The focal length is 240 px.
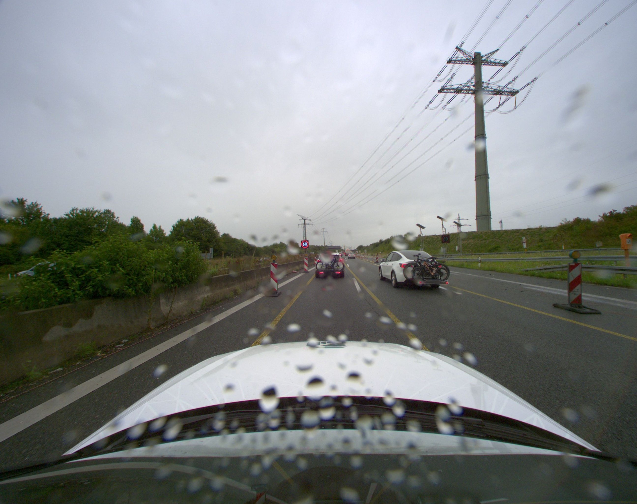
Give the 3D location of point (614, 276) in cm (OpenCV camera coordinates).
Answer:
(1269, 110, 1038)

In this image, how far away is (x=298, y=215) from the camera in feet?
112

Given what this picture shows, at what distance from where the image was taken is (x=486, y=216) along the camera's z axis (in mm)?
69513

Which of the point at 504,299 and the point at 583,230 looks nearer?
the point at 504,299

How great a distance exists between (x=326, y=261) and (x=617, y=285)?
12348 millimetres

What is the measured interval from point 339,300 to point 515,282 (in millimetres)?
9211

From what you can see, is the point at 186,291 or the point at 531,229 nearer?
the point at 186,291

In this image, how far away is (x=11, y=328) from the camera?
3.00 metres

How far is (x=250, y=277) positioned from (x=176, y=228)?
60.1 meters

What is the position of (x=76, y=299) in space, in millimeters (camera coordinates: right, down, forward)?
(-3928, 771, 3798)

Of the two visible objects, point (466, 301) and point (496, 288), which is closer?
point (466, 301)

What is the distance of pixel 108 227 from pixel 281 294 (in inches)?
2287

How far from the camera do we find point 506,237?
52130 millimetres

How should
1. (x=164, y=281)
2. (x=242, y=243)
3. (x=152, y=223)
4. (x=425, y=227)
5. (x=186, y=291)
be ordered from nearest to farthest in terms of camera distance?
(x=164, y=281) → (x=186, y=291) → (x=425, y=227) → (x=152, y=223) → (x=242, y=243)

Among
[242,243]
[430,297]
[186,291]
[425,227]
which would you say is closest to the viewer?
[186,291]

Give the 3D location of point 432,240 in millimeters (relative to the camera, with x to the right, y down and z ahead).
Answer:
(33132, -3119, 71915)

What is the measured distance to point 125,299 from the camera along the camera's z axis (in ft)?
14.9

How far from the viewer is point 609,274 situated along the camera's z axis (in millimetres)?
10753

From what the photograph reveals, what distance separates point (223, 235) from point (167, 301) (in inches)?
2869

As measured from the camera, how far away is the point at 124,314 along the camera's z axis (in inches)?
177

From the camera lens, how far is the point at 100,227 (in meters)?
47.9

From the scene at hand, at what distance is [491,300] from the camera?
725 cm

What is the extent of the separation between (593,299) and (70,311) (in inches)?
491
